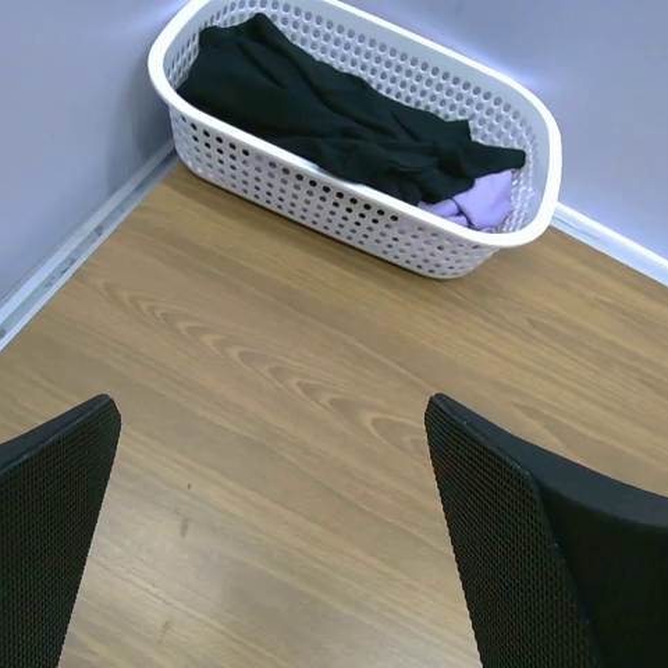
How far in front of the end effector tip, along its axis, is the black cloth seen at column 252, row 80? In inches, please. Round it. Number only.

14

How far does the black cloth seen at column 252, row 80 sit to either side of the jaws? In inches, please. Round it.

left by 1

